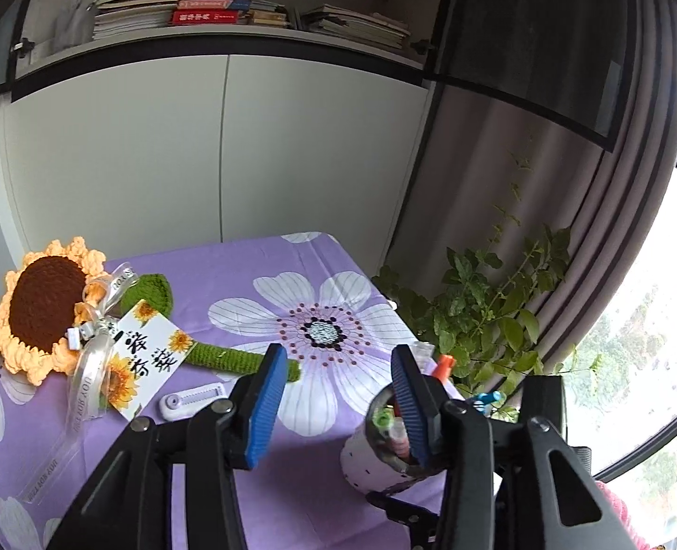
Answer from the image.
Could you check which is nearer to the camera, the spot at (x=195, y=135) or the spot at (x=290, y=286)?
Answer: The spot at (x=290, y=286)
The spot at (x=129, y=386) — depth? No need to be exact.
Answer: 20 cm
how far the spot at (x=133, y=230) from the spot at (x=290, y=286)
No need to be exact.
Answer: 43 cm
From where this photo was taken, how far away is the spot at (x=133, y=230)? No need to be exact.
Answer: 52 cm
